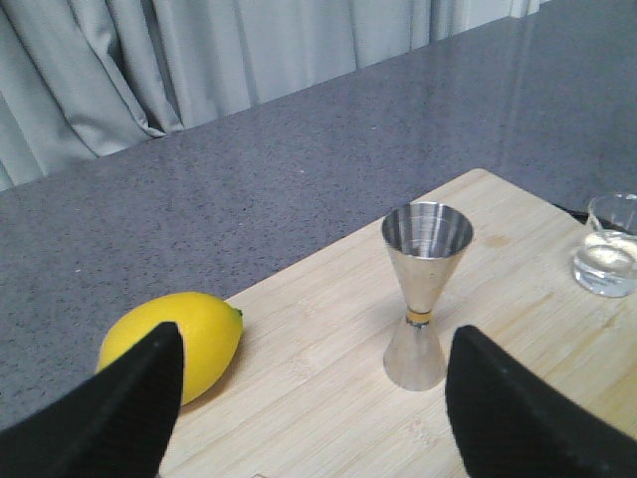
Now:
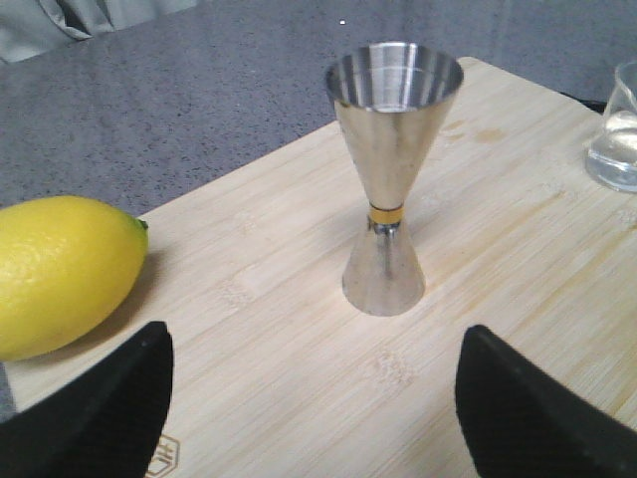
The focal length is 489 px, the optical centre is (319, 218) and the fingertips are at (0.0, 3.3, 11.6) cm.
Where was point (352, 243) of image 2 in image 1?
[390, 330]
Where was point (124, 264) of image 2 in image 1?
[229, 344]
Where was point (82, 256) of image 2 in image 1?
[206, 339]
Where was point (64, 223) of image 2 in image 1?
[194, 314]
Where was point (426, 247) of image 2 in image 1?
[447, 335]
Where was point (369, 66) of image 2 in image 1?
[410, 215]
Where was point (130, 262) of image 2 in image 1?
[232, 342]
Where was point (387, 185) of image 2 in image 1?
[421, 298]
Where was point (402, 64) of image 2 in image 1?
[433, 215]
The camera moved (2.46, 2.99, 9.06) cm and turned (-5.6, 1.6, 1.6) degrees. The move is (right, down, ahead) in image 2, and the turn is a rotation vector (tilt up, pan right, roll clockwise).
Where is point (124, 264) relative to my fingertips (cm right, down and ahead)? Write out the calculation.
Same point in image 1: (229, 344)
Lens distortion: small
Without the rotation = (229, 344) rotated by (5.6, -1.6, -1.6) degrees = (220, 297)
Shift in x = 220 - 124 = 96 px
Pixels from centre = 220 - 319 = -99 px
Depth = (focal length * move right - pixels from centre * move ahead) / shift = (489 * 2.46 - (-99) * 9.06) / 96 = (1202.94 - (-896.94)) / 96 = 2099.88 / 96 = 21.9 cm
Right of the camera = (x - centre x) * depth / focal length = (124 - 319) * 21.9 / 489 = -8.7 cm
Down from the camera = (y - centre y) * depth / focal length = (264 - 218) * 21.9 / 489 = 2.1 cm
From the fingertips = (right, down, depth) - fingertips = (-8.7, 2.1, 21.9) - (0.0, 3.3, 11.6) = (-8.7, -1.2, 10.3) cm
Would closing now pinch that exact spot? no
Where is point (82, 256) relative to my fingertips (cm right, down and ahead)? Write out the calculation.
Same point in image 1: (206, 339)
Lens distortion: small
Without the rotation = (206, 339) rotated by (5.6, -1.6, -1.6) degrees = (197, 293)
Shift in x = 197 - 82 = 115 px
Pixels from centre = 197 - 319 = -122 px
Depth = (focal length * move right - pixels from centre * move ahead) / shift = (489 * 2.46 - (-122) * 9.06) / 115 = (1202.94 - (-1105.32)) / 115 = 2308.26 / 115 = 20.1 cm
Right of the camera ≈ -9.6 cm
Down from the camera ≈ 1.5 cm
From the fingertips = (right, down, depth) - fingertips = (-9.6, 1.5, 20.1) - (0.0, 3.3, 11.6) = (-9.6, -1.8, 8.5) cm
Would closing now pinch that exact spot? no
